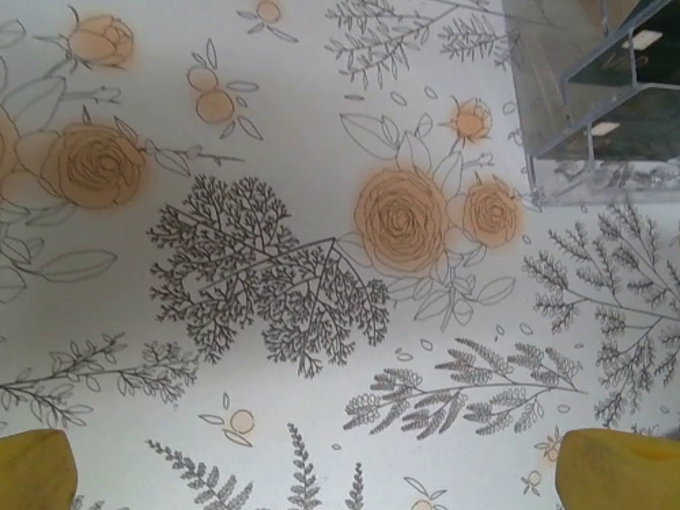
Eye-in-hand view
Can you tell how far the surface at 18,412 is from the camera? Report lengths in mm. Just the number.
140
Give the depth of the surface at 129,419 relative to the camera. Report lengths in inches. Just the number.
6.0
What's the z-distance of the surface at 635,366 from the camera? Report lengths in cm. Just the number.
23.9
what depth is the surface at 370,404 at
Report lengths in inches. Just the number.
7.2
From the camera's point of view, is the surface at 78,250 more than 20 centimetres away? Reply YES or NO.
NO
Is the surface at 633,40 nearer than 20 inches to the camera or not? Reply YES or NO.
YES
